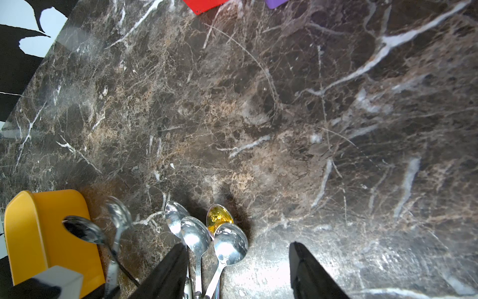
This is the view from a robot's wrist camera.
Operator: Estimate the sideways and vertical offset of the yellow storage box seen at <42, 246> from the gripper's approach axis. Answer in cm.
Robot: left by 27.3 cm, down by 12.4 cm
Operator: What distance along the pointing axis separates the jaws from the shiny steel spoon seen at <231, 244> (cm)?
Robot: 4.3 cm
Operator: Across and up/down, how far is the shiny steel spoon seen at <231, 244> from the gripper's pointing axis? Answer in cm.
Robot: left by 0.6 cm, down by 5.4 cm
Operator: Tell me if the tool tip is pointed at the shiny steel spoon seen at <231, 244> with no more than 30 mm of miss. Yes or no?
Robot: no
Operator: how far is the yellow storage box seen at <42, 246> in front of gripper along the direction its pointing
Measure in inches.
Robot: 3.6 in
